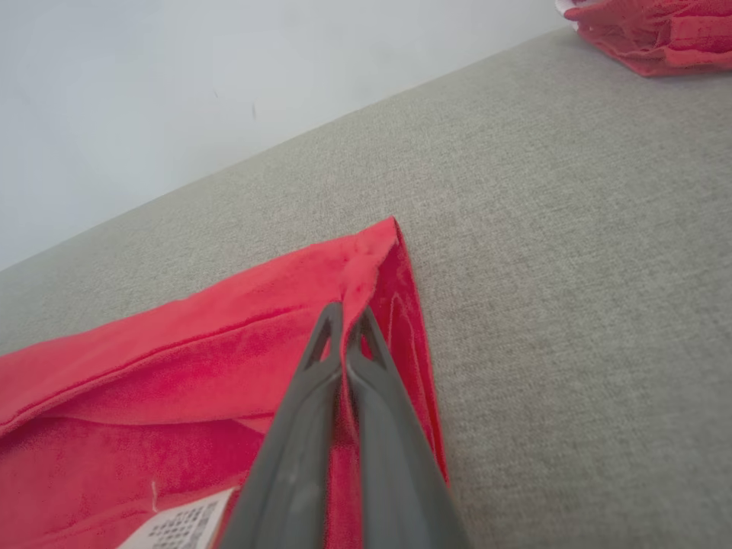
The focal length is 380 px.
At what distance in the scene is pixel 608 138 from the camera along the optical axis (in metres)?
0.177

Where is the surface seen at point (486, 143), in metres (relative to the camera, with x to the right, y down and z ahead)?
(0.065, -0.070, 0.208)

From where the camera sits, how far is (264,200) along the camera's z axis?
10.16 inches

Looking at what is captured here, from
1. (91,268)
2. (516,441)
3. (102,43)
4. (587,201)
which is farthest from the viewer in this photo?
(102,43)

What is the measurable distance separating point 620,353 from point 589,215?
0.062 metres

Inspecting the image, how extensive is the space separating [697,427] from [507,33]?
50.2 cm

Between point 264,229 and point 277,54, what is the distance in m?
0.346

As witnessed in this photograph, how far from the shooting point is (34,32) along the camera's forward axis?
1.452ft

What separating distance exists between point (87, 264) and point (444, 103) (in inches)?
11.81

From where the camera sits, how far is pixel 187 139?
1.735ft

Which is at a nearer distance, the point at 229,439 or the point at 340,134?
the point at 229,439

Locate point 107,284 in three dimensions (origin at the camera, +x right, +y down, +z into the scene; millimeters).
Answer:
(-176, 6, 251)

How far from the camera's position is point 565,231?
5.77 inches

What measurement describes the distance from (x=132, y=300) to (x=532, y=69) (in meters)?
0.298

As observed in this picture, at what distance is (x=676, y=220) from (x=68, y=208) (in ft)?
2.431

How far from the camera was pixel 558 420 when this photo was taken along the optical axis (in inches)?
4.02

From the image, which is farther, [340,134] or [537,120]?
[340,134]

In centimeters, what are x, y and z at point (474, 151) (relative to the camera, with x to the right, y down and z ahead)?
(5.8, -6.6, 20.7)

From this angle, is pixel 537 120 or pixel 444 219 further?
pixel 537 120

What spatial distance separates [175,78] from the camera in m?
0.483

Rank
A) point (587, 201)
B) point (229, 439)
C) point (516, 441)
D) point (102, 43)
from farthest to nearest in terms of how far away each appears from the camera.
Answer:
1. point (102, 43)
2. point (587, 201)
3. point (229, 439)
4. point (516, 441)

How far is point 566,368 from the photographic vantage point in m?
0.111

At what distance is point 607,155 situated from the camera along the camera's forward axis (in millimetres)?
169
